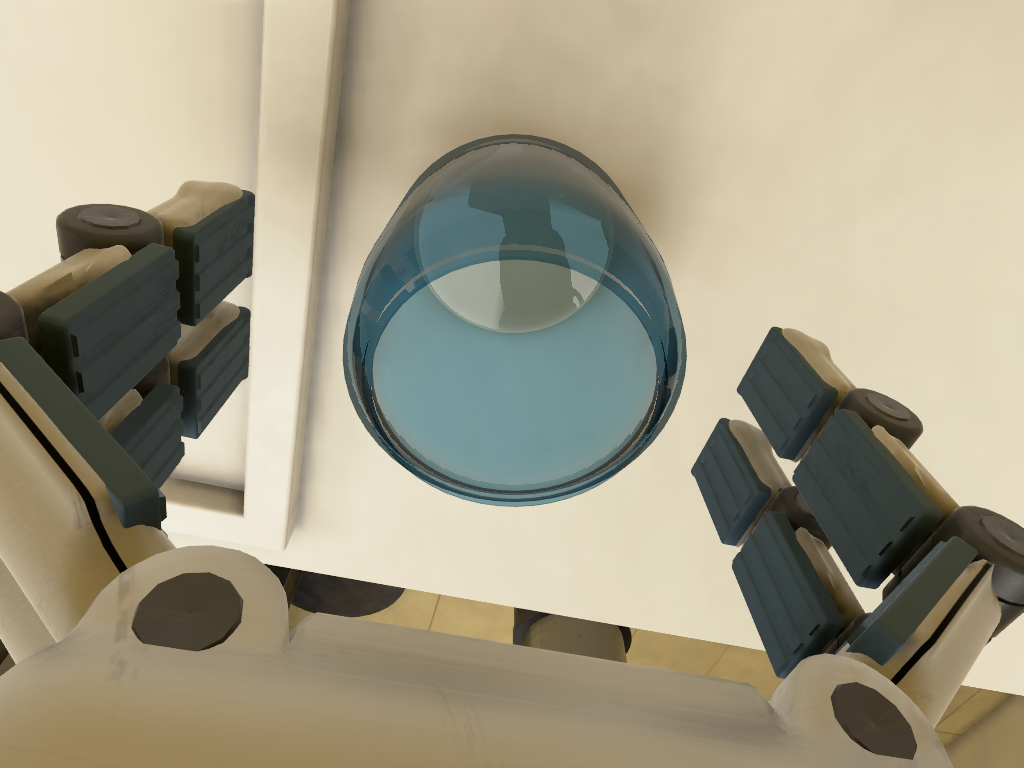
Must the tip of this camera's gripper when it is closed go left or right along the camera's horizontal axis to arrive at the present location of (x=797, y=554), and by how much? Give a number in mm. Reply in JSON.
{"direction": "right", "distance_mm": 59}

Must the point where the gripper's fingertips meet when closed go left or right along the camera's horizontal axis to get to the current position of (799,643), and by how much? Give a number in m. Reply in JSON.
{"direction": "right", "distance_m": 0.056}

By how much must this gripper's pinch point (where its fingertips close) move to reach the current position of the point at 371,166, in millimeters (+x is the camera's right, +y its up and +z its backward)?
(-45, 65, -54)

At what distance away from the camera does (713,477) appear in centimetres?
15.6

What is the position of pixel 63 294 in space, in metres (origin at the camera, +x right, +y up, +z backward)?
(-0.062, 0.012, -0.084)

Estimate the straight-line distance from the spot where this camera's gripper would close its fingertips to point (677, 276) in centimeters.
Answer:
10.4

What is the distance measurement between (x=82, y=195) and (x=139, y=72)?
50 millimetres

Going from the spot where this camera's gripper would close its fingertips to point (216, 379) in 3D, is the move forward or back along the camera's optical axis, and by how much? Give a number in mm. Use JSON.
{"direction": "back", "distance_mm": 19}

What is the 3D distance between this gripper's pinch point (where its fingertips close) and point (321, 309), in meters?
0.111

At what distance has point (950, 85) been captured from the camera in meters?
0.189

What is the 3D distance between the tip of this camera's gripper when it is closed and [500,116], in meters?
0.090

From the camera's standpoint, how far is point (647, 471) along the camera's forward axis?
275 mm

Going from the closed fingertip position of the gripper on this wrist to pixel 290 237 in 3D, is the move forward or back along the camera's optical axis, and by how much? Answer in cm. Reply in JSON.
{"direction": "forward", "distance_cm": 5.2}

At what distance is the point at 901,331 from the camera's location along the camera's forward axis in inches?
9.30

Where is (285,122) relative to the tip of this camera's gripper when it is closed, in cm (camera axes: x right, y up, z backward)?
(-6.6, 7.0, -3.3)

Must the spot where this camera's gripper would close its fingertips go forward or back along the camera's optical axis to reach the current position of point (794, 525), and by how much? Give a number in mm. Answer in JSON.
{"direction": "back", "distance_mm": 18}

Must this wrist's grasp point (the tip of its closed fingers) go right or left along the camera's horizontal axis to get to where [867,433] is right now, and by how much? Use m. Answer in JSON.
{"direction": "right", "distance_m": 0.067}

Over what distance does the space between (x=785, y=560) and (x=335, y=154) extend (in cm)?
17.8

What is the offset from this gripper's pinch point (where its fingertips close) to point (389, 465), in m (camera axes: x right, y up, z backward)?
(-0.053, -0.045, -0.125)

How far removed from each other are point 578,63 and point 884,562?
0.160 meters
